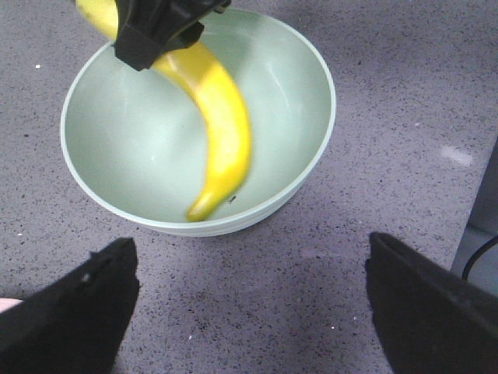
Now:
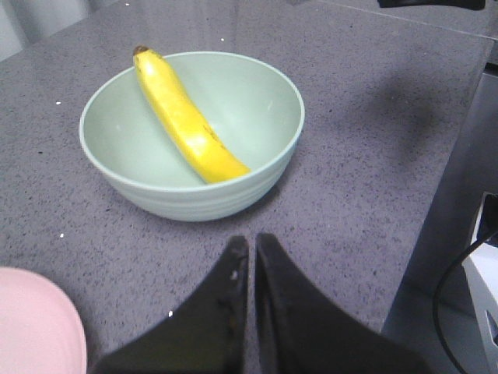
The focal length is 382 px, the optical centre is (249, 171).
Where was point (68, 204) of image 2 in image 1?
[64, 203]
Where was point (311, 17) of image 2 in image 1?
out of view
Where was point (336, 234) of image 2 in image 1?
[369, 231]
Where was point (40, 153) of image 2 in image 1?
[26, 136]
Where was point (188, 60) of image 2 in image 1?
hidden
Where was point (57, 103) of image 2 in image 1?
[37, 66]
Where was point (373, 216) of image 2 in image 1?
[412, 207]
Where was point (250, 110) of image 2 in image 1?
[266, 78]
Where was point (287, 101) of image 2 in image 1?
[313, 78]
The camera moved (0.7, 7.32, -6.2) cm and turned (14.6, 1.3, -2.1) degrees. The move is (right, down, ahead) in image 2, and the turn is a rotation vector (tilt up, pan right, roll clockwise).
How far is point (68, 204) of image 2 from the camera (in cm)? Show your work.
Same point in image 1: (64, 203)
Lens distortion: small
With the camera's turn undone = (64, 203) rotated by (-14.6, -1.3, 2.1) degrees = (40, 299)
Disparity in y = 299 − 204 = 95 px
Pixels from centre = 299 − 171 = 128 px
Depth = (focal length × move down − pixels from centre × move ahead) / disparity = (382 × 7.32 − 128 × (-6.2)) / 95 = (2796.24 − (-793.6)) / 95 = 3589.84 / 95 = 37.8 cm
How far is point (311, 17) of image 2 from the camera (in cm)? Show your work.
Same point in image 1: out of view, so can't triangulate
Depth ≈ 65.7 cm
